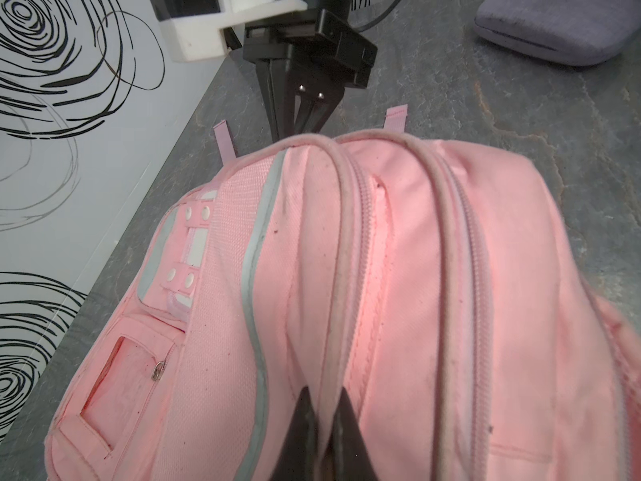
Operator: Which is more close to camera, the spot at pixel column 475, row 38 or the spot at pixel column 506, row 336?
Robot: spot at pixel column 506, row 336
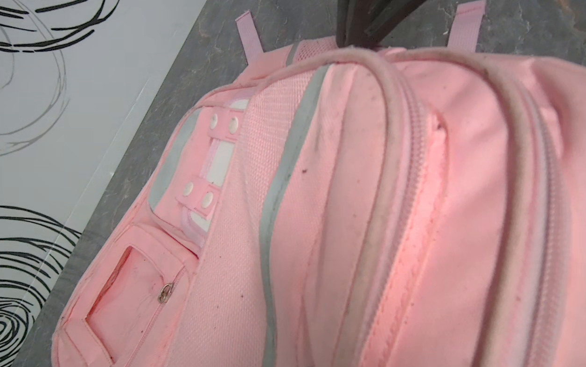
Operator: Which is more close to camera, the spot at pixel column 193, row 315 or the spot at pixel column 0, row 41?
Robot: spot at pixel column 193, row 315
